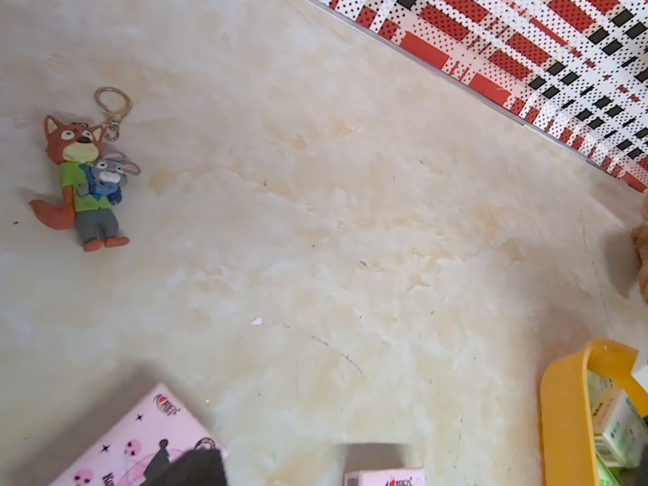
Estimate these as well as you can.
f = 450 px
<question>Camera distance of the point at (491, 282)?
A: 1.891 metres
B: 3.875 metres
C: 0.923 metres
D: 0.450 metres</question>
<answer>D</answer>
<question>Camera distance of the point at (642, 277)?
A: 0.527 metres
B: 4.301 metres
C: 1.061 metres
D: 2.136 metres</question>
<answer>A</answer>
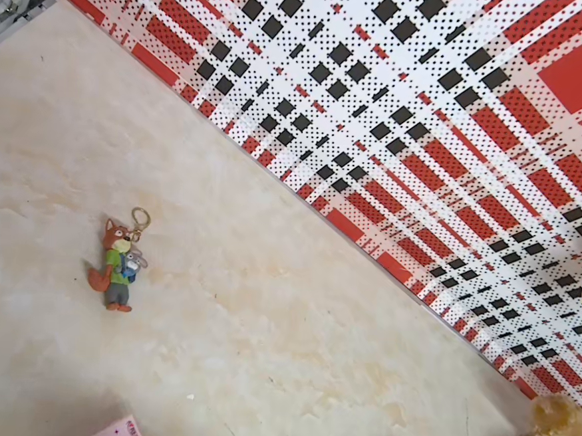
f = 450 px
<question>Camera distance of the point at (166, 369)?
A: 0.193 metres
B: 0.392 metres</question>
<answer>B</answer>
<question>Camera distance of the point at (279, 217)?
A: 1.059 metres
B: 0.608 metres</question>
<answer>B</answer>
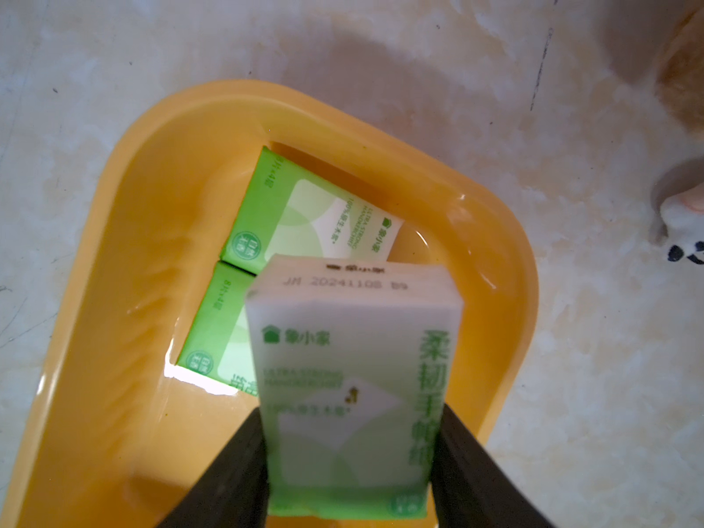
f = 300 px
<question>Camera distance of the point at (681, 150)?
A: 0.093 metres
B: 0.202 metres
C: 0.043 metres
D: 0.437 metres</question>
<answer>B</answer>
<question>Camera distance of the point at (4, 97)?
A: 0.258 metres
B: 0.139 metres</question>
<answer>B</answer>
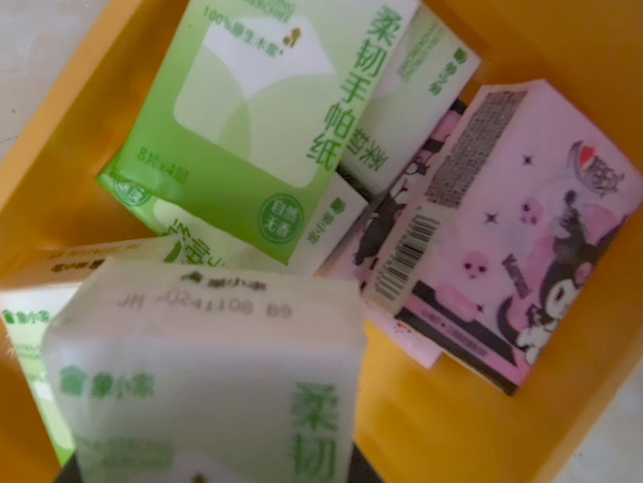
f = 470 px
<question>Camera distance of the point at (496, 9)?
A: 0.063 metres
B: 0.166 metres
C: 0.102 metres</question>
<answer>B</answer>
<question>Camera distance of the point at (60, 242)?
A: 0.067 metres
B: 0.145 metres</question>
<answer>B</answer>
